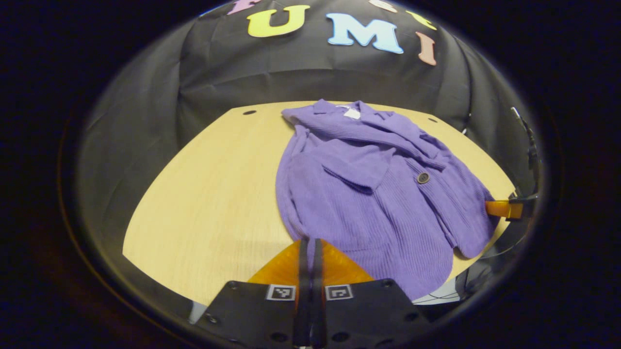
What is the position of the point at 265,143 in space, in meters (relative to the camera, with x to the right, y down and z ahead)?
(-0.110, -0.097, 0.359)

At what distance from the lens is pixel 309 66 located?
0.588 m

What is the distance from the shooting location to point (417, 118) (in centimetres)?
57.0

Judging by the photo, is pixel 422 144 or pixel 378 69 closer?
pixel 422 144

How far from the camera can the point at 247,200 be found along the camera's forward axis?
219 mm

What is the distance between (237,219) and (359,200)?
0.564 ft

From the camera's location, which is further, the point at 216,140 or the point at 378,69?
the point at 378,69

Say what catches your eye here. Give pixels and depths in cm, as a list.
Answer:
- wooden table (213, 194): 22.9 cm

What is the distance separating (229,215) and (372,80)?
34.98 inches

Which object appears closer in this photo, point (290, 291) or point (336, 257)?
point (290, 291)

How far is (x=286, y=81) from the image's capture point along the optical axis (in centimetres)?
65.6

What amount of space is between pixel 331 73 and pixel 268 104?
37.3 centimetres

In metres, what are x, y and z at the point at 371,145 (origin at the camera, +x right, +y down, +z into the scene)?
(0.124, -0.076, 0.290)

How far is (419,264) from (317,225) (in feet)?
0.460

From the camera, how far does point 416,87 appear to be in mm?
587

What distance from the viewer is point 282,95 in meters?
0.714

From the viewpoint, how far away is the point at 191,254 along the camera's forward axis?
5.46 inches

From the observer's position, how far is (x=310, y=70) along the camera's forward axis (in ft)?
1.988
